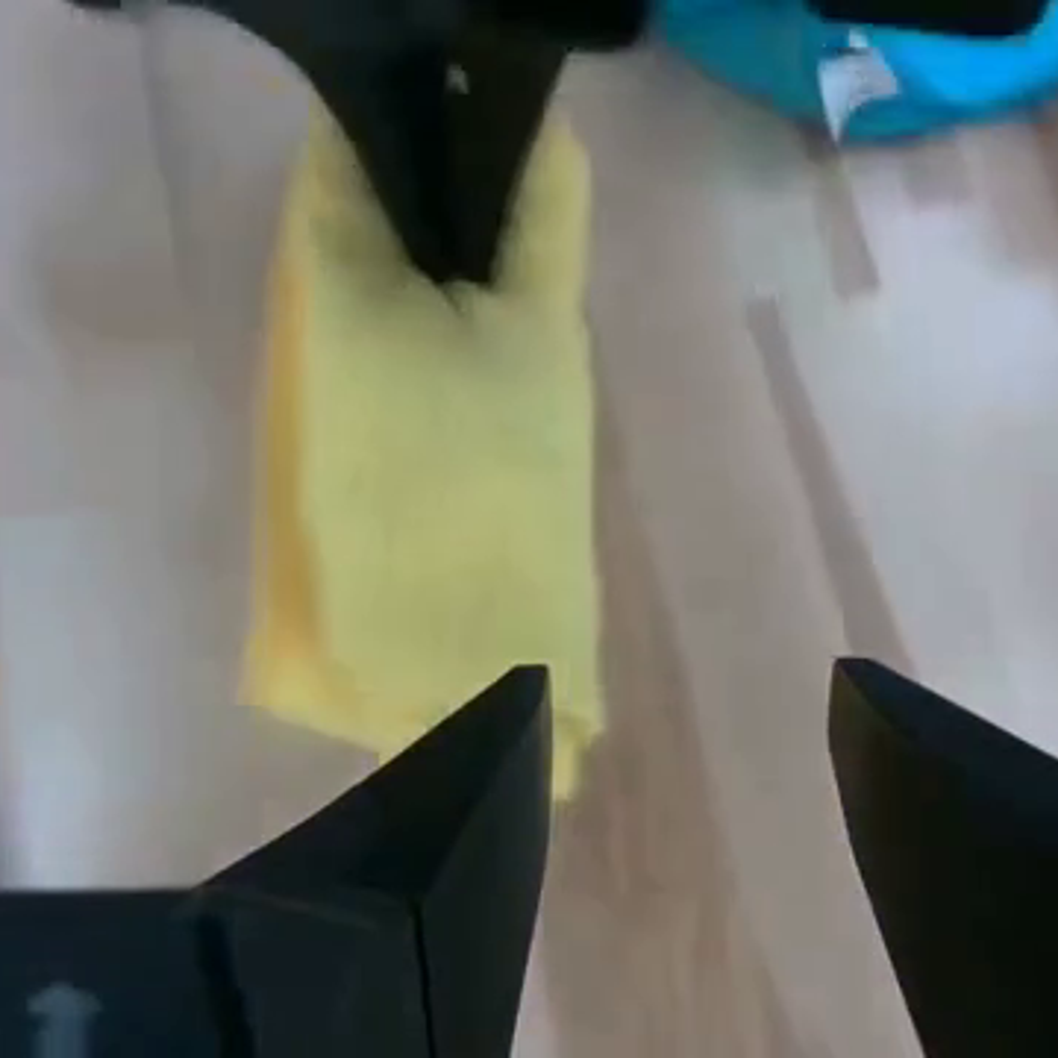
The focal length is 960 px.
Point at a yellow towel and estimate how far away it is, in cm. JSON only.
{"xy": [424, 568], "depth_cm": 19.0}
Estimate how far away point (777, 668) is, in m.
0.224
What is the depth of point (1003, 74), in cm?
28.8
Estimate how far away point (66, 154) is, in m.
0.205
